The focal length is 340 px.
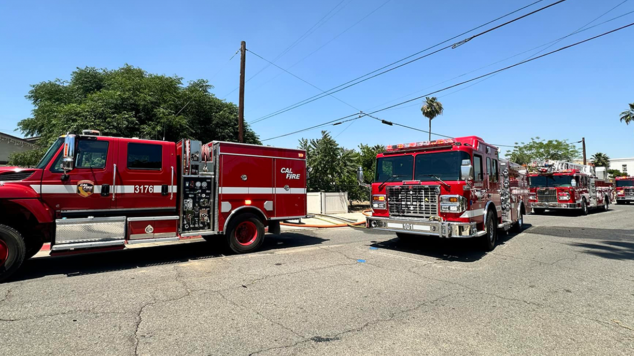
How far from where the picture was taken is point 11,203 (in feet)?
18.9

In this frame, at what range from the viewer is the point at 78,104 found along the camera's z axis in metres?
20.5

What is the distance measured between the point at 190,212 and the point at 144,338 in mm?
4264

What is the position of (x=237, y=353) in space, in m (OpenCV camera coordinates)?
(-0.79, 1.73, 3.40)

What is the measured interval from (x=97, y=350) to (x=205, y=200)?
4.75m

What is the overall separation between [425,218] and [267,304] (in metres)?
4.96

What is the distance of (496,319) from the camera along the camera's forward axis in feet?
14.7

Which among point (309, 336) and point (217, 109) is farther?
point (217, 109)

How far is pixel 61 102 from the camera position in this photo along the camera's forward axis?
2313cm

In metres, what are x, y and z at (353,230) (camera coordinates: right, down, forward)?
(1.40, 2.03, 13.41)

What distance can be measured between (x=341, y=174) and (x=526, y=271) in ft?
44.1

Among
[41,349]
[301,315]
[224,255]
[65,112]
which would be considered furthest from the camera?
[65,112]

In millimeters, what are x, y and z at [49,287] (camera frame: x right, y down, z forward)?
(-4316, 1777, 5353)

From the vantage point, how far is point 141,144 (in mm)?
7238

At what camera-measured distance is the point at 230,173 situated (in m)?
8.14

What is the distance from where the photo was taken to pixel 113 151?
6.87 m

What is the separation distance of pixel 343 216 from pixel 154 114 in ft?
40.6

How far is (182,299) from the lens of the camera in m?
4.96

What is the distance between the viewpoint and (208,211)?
26.1 ft

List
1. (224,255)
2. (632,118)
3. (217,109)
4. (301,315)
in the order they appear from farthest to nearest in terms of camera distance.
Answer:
(632,118), (217,109), (224,255), (301,315)

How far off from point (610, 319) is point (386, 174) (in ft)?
18.3

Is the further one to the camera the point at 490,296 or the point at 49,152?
the point at 49,152

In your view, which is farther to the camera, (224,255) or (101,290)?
(224,255)
